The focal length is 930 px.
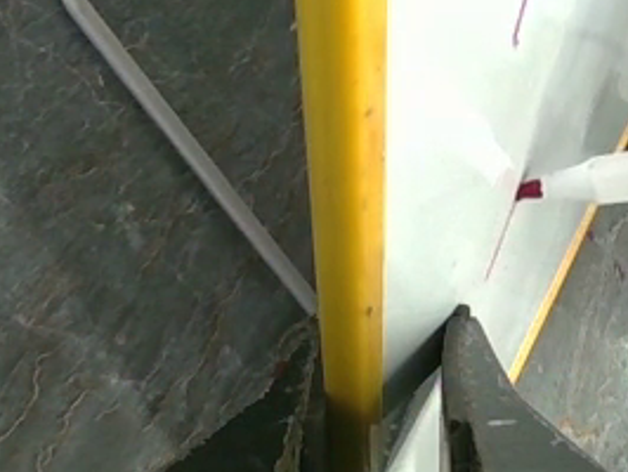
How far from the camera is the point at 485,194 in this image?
0.416 ft

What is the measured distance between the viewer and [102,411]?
7.62 inches

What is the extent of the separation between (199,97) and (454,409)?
0.419 feet

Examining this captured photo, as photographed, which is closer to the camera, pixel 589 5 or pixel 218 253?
pixel 589 5

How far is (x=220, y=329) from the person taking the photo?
0.706 ft

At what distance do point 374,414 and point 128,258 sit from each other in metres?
0.101

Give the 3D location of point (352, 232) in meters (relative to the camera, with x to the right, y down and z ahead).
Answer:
(0.004, 0.000, 0.085)

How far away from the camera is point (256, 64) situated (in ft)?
0.757

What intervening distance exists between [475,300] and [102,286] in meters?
0.085

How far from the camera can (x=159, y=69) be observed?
0.212 meters

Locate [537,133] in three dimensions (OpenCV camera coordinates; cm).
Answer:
(3.6, -1.7, 14.7)

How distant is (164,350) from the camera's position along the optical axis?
0.205 metres

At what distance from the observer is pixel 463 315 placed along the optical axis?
13.9 centimetres

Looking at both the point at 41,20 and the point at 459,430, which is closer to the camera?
the point at 459,430

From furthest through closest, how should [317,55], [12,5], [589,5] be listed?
[12,5] > [589,5] > [317,55]

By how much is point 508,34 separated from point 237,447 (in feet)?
0.185

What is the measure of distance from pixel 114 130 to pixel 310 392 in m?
0.105

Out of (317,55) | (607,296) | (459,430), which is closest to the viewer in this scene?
(317,55)

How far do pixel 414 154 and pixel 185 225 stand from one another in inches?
5.05

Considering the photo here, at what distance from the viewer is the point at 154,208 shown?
20.7 cm

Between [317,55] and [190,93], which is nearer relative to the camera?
[317,55]

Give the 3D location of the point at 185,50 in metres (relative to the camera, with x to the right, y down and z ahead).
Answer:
(-0.029, -0.043, 0.217)

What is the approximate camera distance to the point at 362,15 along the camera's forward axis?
67 mm
